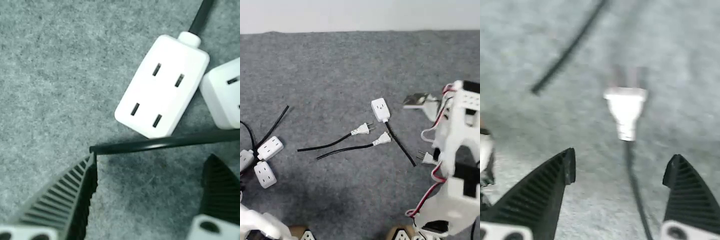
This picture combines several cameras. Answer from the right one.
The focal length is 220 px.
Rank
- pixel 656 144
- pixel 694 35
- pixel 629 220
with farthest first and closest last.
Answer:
1. pixel 629 220
2. pixel 656 144
3. pixel 694 35

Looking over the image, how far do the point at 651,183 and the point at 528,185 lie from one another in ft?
0.404

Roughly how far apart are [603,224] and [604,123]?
0.401 feet

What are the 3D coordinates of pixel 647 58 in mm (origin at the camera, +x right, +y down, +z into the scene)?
(30, -39, 143)

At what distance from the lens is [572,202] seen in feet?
0.765

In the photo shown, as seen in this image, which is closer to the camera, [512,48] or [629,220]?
[512,48]

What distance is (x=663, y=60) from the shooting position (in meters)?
0.141

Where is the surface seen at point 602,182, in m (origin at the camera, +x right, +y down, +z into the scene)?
(0.002, 0.057, 0.207)

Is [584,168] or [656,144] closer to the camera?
[656,144]

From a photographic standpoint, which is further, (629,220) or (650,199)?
(629,220)

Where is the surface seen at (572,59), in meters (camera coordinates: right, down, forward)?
(-0.019, -0.042, 0.157)

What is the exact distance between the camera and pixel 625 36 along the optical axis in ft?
0.461

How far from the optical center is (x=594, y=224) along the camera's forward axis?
24.1cm

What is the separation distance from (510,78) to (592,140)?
3.25 inches

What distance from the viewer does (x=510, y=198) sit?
3.41 inches

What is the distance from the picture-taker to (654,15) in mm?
131

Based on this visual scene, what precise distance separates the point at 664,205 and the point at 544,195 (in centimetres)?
13.7

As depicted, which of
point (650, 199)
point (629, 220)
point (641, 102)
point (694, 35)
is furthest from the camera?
point (629, 220)

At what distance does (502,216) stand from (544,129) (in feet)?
0.390

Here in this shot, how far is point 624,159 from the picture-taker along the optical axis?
0.611ft

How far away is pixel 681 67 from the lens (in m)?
0.140

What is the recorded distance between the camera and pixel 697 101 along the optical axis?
0.483 feet

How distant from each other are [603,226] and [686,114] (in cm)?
15.3
